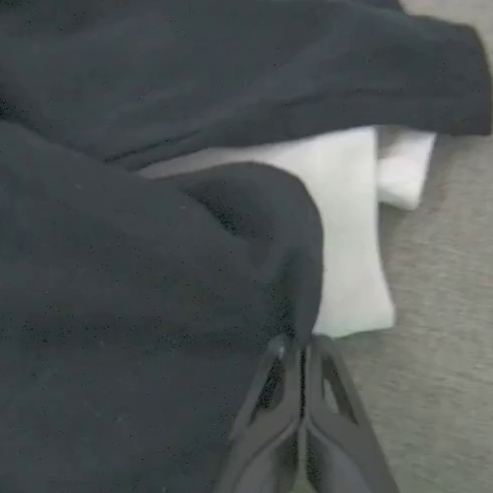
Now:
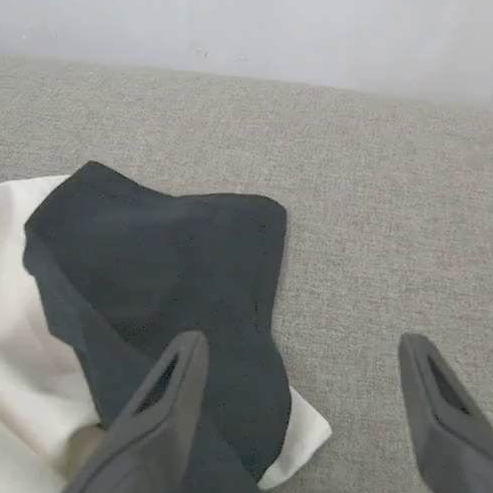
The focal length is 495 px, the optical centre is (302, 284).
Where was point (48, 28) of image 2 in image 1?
out of view
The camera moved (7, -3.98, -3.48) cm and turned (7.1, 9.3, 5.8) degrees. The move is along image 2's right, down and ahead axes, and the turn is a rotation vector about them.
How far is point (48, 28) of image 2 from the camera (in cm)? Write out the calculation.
Same point in image 1: out of view, so can't triangulate
Depth by eye ≈ 46.4 cm
